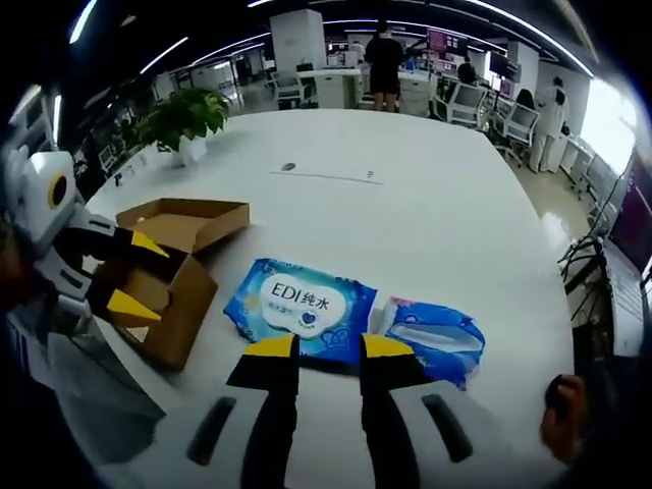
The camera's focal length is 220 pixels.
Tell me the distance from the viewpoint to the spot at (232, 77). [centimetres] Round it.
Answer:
419 centimetres, roughly.
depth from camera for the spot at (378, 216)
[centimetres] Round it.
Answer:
I'd say 39 centimetres.
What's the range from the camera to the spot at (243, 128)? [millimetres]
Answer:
Somewhere near 839 millimetres.
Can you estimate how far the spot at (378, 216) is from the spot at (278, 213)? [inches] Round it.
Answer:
Approximately 8 inches.
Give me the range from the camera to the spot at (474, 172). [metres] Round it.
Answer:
0.48 metres, roughly.
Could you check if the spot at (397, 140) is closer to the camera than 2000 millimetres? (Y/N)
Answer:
Y
